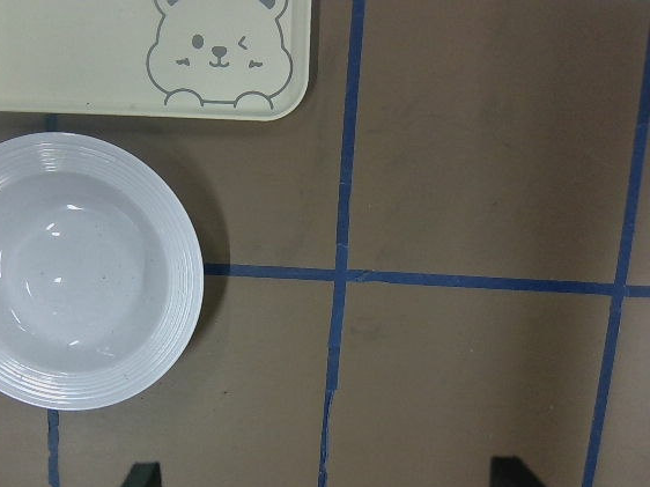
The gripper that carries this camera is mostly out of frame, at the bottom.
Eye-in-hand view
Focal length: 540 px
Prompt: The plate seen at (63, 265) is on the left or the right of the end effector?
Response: Going by the photo, left.

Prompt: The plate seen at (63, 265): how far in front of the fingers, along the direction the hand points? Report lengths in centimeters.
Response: The plate seen at (63, 265): 29.7 centimeters.

